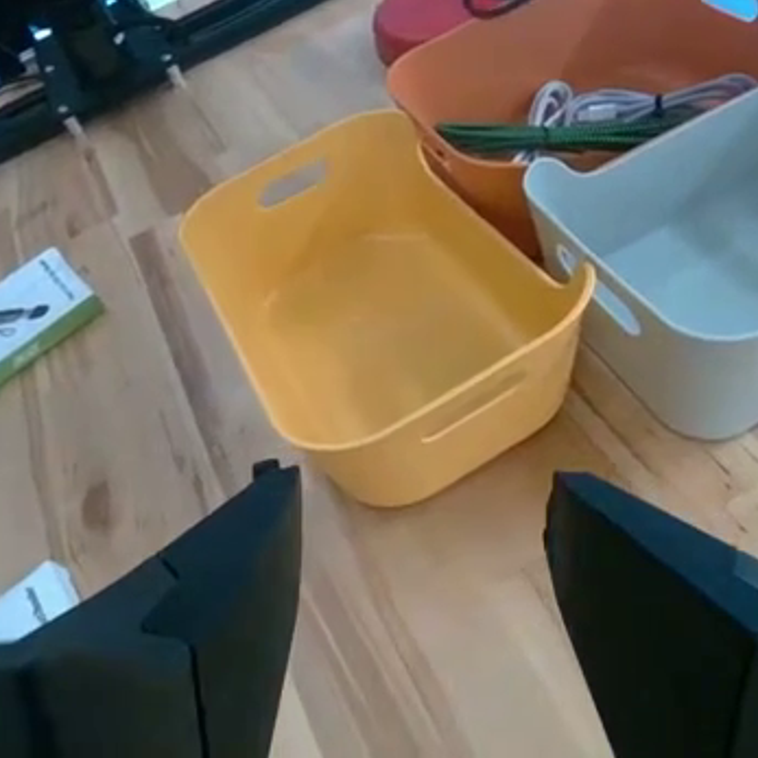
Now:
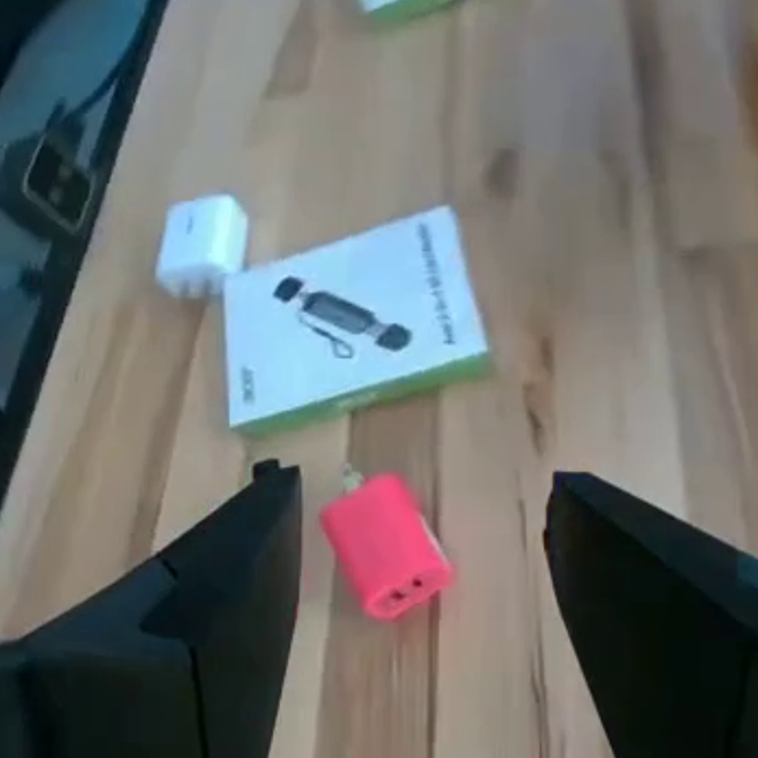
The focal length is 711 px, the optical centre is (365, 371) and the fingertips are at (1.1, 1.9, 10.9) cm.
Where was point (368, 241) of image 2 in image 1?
out of view
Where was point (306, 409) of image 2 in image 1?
out of view
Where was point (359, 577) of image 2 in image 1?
out of view
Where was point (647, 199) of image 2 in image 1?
[218, 486]
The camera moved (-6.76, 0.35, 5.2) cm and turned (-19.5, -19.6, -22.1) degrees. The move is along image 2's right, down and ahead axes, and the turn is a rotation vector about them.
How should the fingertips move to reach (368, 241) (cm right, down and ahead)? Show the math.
In image 1: out of view, so can't triangulate
Estimated depth ≈ 32.9 cm
Right of the camera = (x - centre x) * depth / focal length = (368 - 365) * 32.9 / 711 = 0.1 cm
Down from the camera = (y - centre y) * depth / focal length = (241 - 371) * 32.9 / 711 = -6.0 cm
From the fingertips = (right, down, depth) - fingertips = (0.1, -6.0, 32.9) - (1.1, 1.9, 10.9) = (-1.0, -7.9, 22.0) cm
Would closing now pinch that exact spot? no
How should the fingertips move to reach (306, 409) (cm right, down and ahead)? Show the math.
In image 1: out of view, so can't triangulate
Estimated depth ≈ 30.4 cm
Right of the camera = (x - centre x) * depth / focal length = (306 - 365) * 30.4 / 711 = -2.5 cm
Down from the camera = (y - centre y) * depth / focal length = (409 - 371) * 30.4 / 711 = 1.6 cm
From the fingertips = (right, down, depth) - fingertips = (-2.5, 1.6, 30.4) - (1.1, 1.9, 10.9) = (-3.6, -0.3, 19.5) cm
Would closing now pinch that exact spot? no
